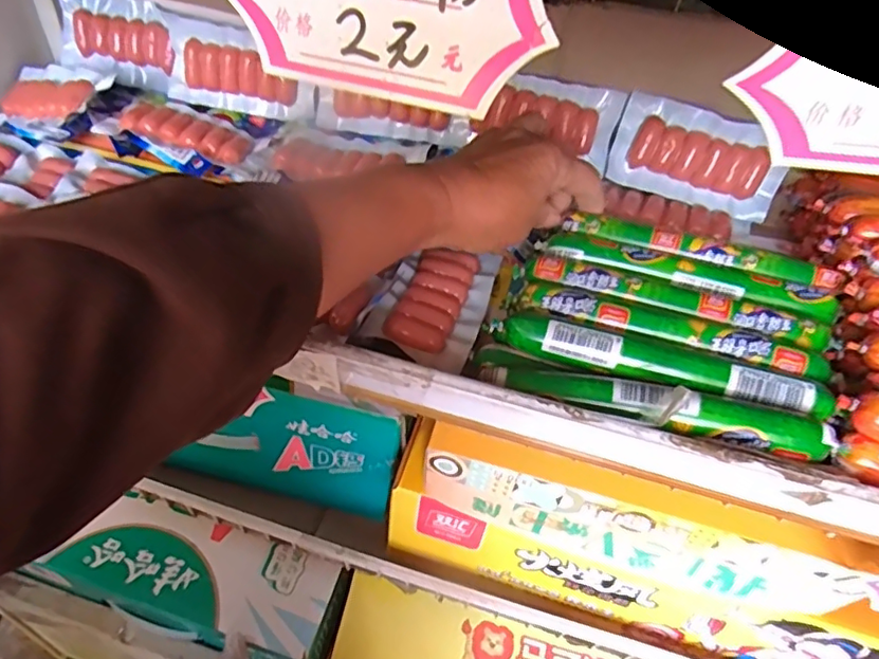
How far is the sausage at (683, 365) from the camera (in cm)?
30.1
